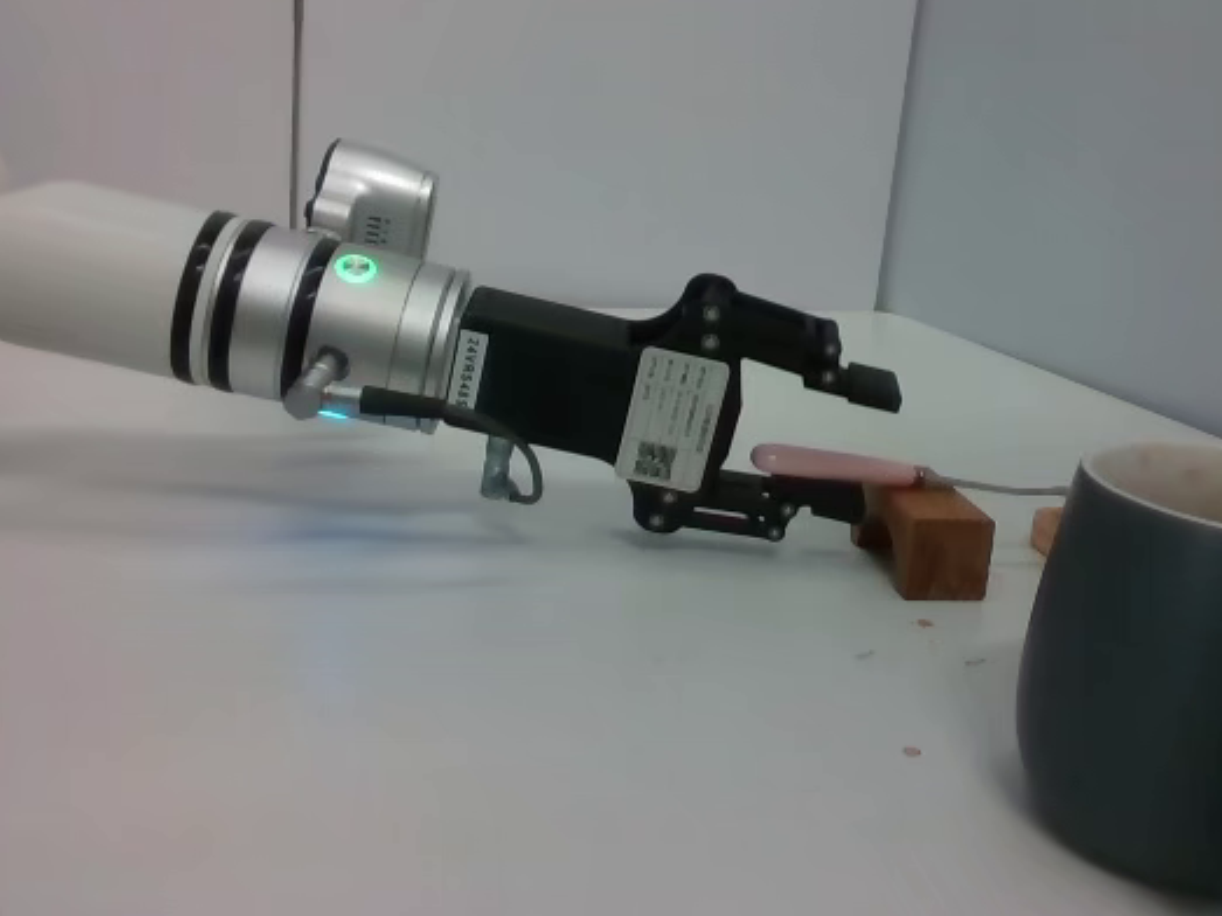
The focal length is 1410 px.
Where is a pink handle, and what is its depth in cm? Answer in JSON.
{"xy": [790, 461], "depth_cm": 48.8}
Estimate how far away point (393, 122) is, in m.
0.848
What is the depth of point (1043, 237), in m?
0.881
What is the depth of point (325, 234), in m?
0.476
